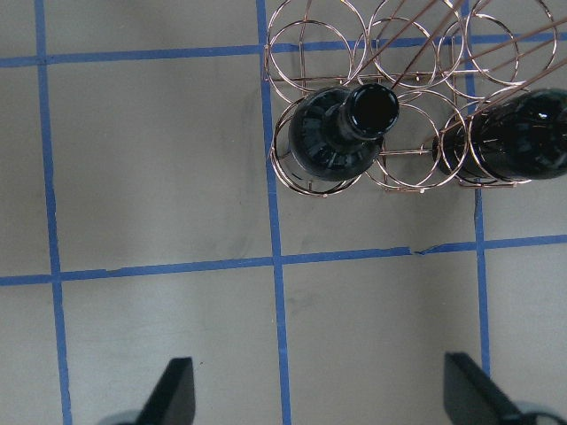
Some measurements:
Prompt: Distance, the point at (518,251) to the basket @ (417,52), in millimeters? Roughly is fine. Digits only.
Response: 262

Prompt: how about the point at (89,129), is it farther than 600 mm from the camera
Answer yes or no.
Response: no

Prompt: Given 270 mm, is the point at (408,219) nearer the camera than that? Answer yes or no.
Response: no

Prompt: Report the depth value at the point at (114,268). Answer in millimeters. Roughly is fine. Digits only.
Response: 456

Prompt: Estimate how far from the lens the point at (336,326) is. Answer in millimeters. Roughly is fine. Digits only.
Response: 471

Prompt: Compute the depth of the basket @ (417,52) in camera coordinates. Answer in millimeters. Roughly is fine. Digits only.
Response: 470

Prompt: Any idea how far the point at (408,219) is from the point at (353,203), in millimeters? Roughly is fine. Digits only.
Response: 68

